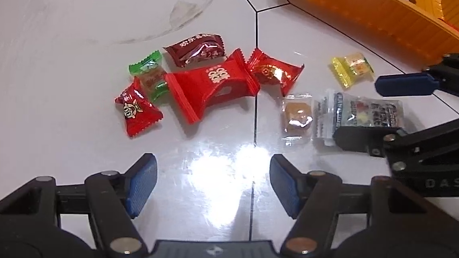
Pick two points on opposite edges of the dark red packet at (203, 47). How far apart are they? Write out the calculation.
Real span ≈ 5.0 cm
Edge pixels: (169, 56), (223, 42)
Span in the image = √((223 - 169)² + (56 - 42)²) = 56 px
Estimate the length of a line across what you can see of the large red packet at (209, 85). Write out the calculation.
Real span ≈ 6.2 cm
Edge pixels: (175, 101), (247, 68)
Span in the image = √((247 - 175)² + (101 - 68)²) = 79 px
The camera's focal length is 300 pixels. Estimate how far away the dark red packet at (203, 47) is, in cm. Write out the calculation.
Distance = focal length · real span / span in the image = 300 · 5.0 / 56 = 26.8 cm
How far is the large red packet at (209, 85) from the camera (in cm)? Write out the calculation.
Distance = focal length · real span / span in the image = 300 · 6.2 / 79 = 23.5 cm
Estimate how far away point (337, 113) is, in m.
0.22
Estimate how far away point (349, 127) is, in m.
0.19
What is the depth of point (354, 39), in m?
0.30
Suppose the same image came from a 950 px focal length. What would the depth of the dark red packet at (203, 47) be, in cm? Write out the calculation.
Distance = focal length · real span / span in the image = 950 · 5.0 / 56 = 84.8 cm
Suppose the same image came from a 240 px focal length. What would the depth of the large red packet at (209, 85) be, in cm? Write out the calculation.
Distance = focal length · real span / span in the image = 240 · 6.2 / 79 = 18.8 cm
